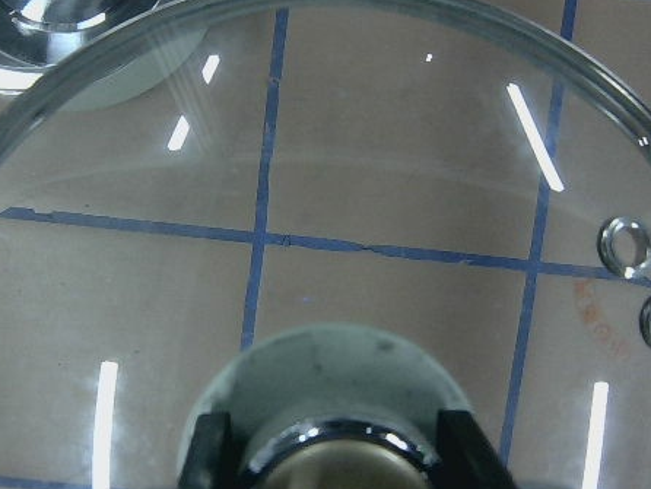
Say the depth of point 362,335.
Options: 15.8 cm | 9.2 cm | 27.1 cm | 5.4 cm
15.8 cm
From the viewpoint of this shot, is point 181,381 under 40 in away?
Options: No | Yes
Yes
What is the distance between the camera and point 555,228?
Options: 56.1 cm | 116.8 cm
56.1 cm
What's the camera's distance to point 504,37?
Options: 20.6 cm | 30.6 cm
20.6 cm
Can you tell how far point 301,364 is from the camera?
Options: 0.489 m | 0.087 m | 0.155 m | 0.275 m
0.155 m
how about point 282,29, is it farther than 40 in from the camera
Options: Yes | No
No
